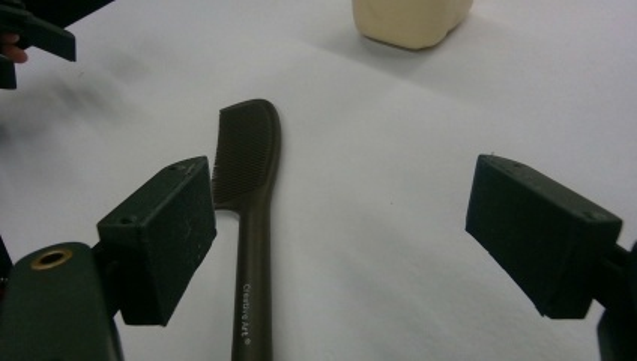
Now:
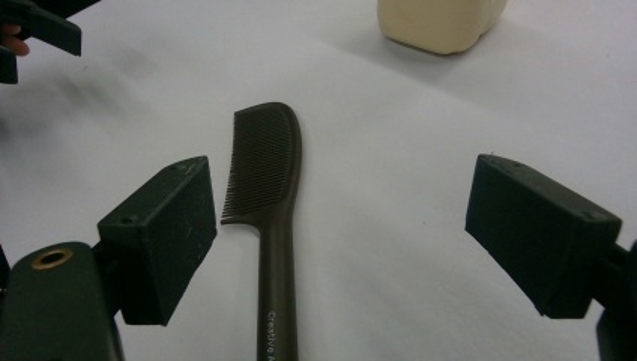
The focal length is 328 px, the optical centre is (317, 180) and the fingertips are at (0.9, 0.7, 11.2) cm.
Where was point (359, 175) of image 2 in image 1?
[335, 163]
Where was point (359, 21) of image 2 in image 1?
[337, 21]
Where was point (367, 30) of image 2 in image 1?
[344, 30]
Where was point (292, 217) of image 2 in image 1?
[270, 202]
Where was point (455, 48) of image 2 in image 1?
[426, 43]
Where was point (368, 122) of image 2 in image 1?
[344, 115]
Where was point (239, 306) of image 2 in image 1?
[220, 285]
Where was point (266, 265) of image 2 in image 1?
[243, 244]
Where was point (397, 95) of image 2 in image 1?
[371, 89]
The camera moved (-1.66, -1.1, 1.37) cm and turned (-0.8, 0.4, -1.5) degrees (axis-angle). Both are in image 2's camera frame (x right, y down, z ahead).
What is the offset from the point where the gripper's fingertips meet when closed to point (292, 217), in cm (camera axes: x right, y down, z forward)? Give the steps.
Match in image 1: (270, 202)
Lens distortion: small
With the camera's turn undone = (270, 202) rotated by (0.8, -0.4, 1.5) degrees = (267, 196)
Shift in x = 267 - 292 = -25 px
Pixels from centre = 267 - 317 = -50 px
Depth = (focal length · move right - pixels from centre · move ahead) / shift = (328 · (-1.66) - (-50) · 1.37) / (-25) = (-544.48 - (-68.5)) / (-25) = -475.98 / (-25) = 19.0 cm
Right of the camera = (x - centre x) · depth / focal length = (292 - 317) · 19.0 / 328 = -1.4 cm
Down from the camera = (y - centre y) · depth / focal length = (217 - 180) · 19.0 / 328 = 2.1 cm
Offset = (right, down, depth) - fingertips = (-1.4, 2.1, 19.0) - (0.9, 0.7, 11.2) = (-2.3, 1.4, 7.8) cm
Between the fingers? no
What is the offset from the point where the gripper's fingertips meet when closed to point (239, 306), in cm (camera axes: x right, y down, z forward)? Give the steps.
Match in image 1: (220, 285)
Lens distortion: small
With the camera's turn undone = (220, 285) rotated by (0.8, -0.4, 1.5) degrees = (215, 278)
Shift in y = 278 - 306 = -28 px
Pixels from centre = 278 - 180 = 98 px
Depth = (focal length · move down - pixels from centre · move ahead) / shift = (328 · (-1.1) - 98 · 1.37) / (-28) = (-360.8 - 134.26) / (-28) = -495.06 / (-28) = 17.7 cm
Right of the camera = (x - centre x) · depth / focal length = (239 - 317) · 17.7 / 328 = -4.2 cm
Down from the camera = (y - centre y) · depth / focal length = (306 - 180) · 17.7 / 328 = 6.8 cm
Offset = (right, down, depth) - fingertips = (-4.2, 6.8, 17.7) - (0.9, 0.7, 11.2) = (-5.1, 6.1, 6.5) cm
Between the fingers? no
